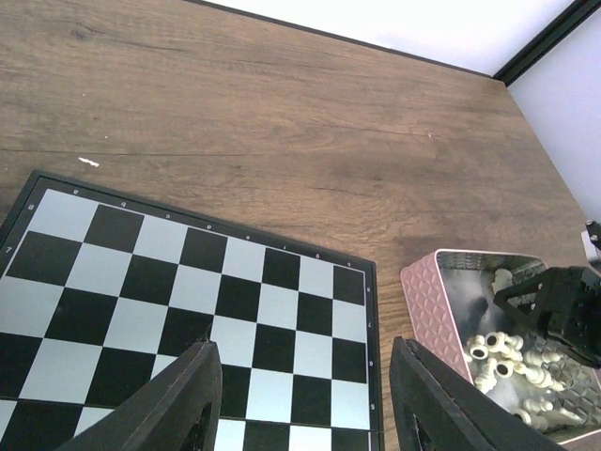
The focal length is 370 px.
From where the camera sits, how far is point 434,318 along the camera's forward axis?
0.326 meters

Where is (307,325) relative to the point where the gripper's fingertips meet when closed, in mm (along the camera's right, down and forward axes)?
(2, 40, 191)

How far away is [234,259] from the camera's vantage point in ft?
0.933

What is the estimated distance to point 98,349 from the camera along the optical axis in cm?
21.9

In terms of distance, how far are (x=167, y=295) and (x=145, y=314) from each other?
1.9 centimetres

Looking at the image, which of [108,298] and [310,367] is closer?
[108,298]

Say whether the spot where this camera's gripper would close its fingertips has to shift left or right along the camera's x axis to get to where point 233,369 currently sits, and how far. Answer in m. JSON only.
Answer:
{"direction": "left", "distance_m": 0.048}

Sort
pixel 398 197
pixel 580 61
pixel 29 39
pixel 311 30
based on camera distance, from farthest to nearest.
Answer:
1. pixel 580 61
2. pixel 311 30
3. pixel 398 197
4. pixel 29 39

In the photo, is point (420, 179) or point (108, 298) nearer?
point (108, 298)

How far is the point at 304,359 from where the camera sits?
0.272 meters

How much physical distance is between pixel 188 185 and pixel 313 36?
1.062ft

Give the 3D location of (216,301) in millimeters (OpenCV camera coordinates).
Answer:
(-63, 52, 263)

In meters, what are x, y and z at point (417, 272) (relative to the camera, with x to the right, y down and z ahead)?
(0.108, 0.041, 0.352)

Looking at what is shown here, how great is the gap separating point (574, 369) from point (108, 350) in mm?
428

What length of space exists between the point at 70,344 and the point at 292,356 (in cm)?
14.2

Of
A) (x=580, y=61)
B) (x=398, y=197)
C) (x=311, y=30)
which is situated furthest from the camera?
(x=580, y=61)

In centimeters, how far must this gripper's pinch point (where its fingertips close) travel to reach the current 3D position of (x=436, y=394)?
3.8

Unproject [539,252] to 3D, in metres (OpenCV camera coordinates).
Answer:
(0.327, 0.033, 0.506)

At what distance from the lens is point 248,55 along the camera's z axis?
0.432 meters

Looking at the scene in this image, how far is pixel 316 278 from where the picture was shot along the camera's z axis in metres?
0.309

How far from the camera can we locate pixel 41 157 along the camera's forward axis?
0.273m

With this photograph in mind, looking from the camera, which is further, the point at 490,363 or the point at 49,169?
the point at 490,363

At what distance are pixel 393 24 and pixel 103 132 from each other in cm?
49.0

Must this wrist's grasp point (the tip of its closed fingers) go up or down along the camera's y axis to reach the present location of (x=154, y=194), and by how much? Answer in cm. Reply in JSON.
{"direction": "up", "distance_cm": 6.3}

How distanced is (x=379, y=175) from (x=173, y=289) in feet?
0.900

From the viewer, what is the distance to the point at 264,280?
287 millimetres

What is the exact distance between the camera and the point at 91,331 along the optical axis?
0.221 meters
